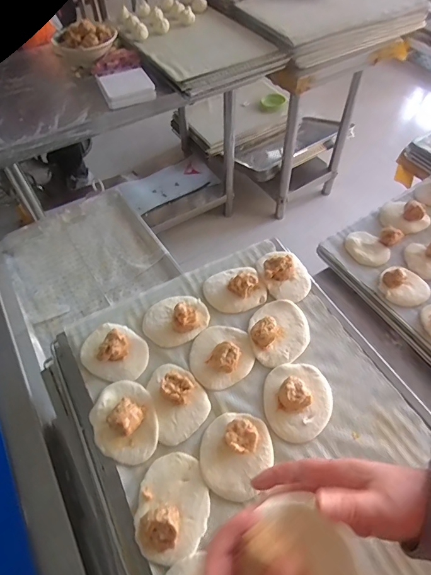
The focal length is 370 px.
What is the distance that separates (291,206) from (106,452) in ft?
5.534

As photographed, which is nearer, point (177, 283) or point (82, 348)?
point (82, 348)

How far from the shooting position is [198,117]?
2.186 meters

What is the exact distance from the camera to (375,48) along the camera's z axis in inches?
51.70

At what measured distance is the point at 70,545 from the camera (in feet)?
1.610

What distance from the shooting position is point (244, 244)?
2.005 metres

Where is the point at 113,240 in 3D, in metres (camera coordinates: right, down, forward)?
(-0.274, -0.126, 1.006)

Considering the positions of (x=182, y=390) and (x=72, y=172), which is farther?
(x=72, y=172)

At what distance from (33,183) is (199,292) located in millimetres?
1682

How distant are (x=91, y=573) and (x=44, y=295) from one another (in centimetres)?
61.1

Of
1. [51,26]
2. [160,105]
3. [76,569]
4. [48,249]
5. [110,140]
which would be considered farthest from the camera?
[110,140]

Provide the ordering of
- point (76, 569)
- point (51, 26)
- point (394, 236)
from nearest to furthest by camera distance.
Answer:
point (76, 569)
point (394, 236)
point (51, 26)

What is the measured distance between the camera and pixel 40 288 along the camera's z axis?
0.925m

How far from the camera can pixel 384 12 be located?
4.365ft

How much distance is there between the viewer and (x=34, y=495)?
0.516 m

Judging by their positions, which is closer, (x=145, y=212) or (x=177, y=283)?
(x=177, y=283)

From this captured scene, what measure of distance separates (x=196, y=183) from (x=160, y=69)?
0.684m

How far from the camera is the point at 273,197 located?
184.8 centimetres

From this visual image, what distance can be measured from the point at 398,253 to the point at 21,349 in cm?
74.3

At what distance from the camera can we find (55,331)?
33.61 inches

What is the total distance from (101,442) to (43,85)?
4.152 ft

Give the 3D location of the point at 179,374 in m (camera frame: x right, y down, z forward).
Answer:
(-0.048, 0.116, 0.497)

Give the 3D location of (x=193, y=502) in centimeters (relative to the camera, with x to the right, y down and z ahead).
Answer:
(-2.5, 24.8, 43.2)
